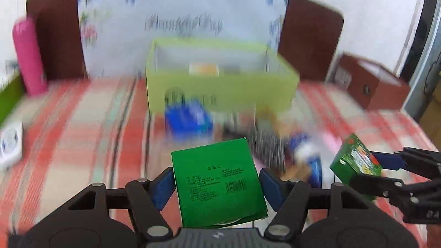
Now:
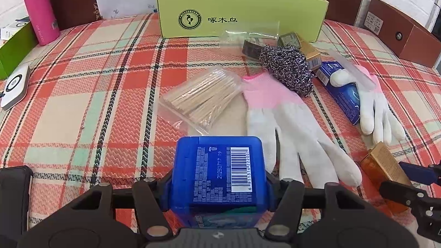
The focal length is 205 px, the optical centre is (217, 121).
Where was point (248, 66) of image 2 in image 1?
hidden
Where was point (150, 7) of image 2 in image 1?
[135, 70]
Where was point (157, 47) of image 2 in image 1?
[146, 123]
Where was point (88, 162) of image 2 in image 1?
hidden
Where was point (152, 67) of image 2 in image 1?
[144, 144]
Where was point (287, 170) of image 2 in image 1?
hidden
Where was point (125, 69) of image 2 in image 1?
[119, 144]
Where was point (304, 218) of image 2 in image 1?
out of view
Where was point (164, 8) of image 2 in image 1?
[153, 87]
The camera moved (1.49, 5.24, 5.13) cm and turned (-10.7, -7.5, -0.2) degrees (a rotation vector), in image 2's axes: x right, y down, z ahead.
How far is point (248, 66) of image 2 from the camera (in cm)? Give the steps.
Same point in image 1: hidden, so can't triangulate
Estimated depth ≈ 27.0 cm
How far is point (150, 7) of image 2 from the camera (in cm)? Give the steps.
Same point in image 1: (135, 70)
Lens distortion: too large to triangulate
Estimated depth ≈ 39.9 cm
